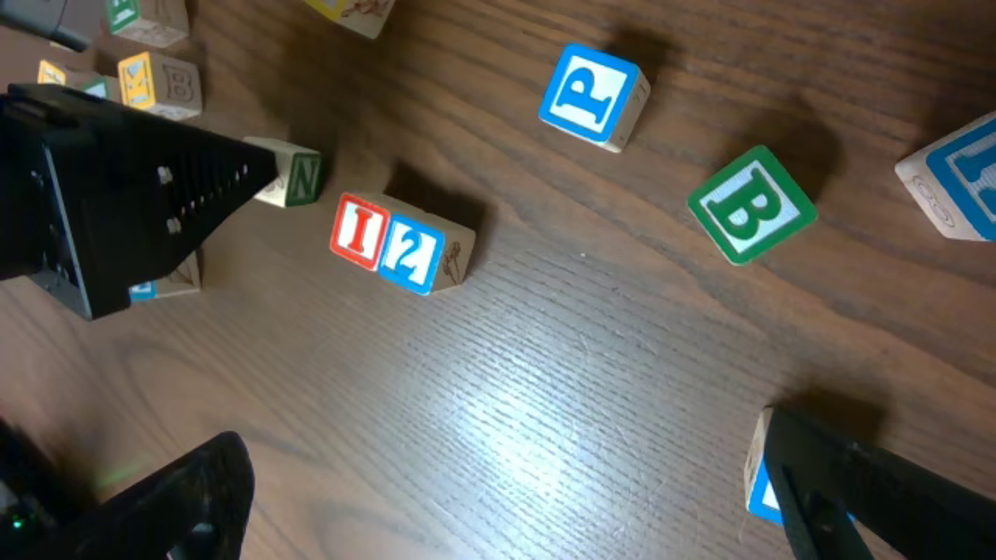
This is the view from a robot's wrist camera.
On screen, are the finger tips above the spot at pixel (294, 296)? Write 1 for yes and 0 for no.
0
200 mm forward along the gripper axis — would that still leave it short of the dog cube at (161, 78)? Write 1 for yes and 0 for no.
1
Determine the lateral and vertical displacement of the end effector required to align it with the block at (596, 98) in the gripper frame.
right 37 mm, up 54 mm
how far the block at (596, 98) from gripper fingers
138 mm
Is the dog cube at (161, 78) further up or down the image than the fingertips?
up
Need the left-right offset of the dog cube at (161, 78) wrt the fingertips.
left 195 mm
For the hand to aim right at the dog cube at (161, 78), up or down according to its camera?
up
